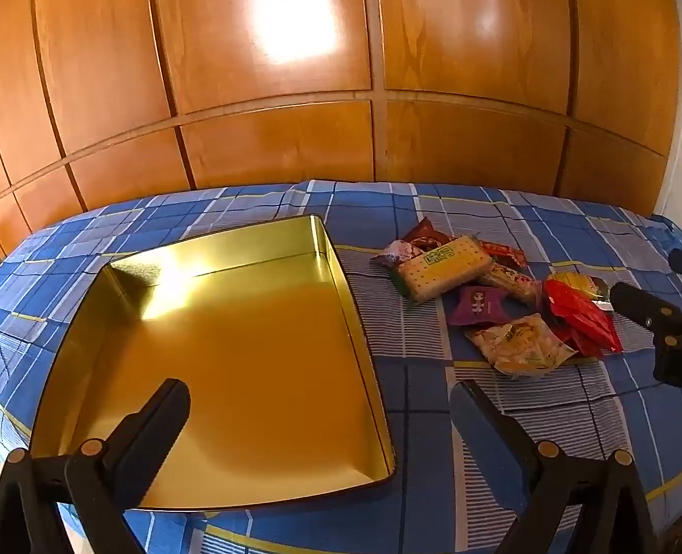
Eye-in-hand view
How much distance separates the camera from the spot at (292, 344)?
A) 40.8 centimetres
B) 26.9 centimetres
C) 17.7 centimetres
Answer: B
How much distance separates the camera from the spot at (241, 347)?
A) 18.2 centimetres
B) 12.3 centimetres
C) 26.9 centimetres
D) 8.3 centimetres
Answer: C
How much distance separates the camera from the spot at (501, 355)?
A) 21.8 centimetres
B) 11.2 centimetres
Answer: A
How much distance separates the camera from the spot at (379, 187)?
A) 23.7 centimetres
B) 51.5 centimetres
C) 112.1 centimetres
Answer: B
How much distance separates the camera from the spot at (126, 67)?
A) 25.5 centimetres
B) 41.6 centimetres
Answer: B
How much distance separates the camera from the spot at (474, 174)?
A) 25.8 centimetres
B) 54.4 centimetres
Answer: B
